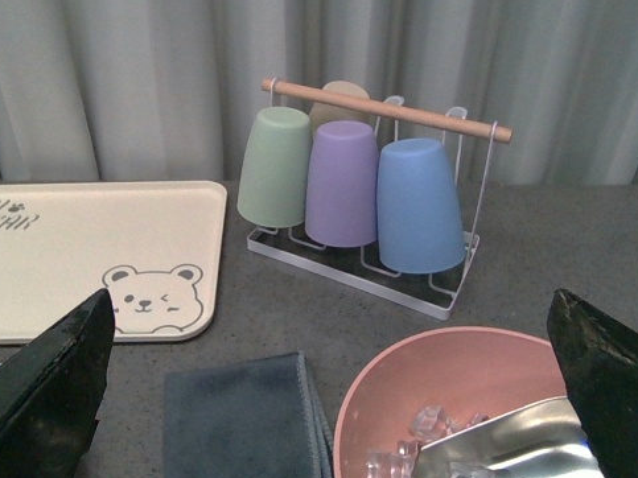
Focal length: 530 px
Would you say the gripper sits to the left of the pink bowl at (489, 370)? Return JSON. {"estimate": true}
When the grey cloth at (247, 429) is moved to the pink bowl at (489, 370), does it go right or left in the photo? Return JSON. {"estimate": "right"}
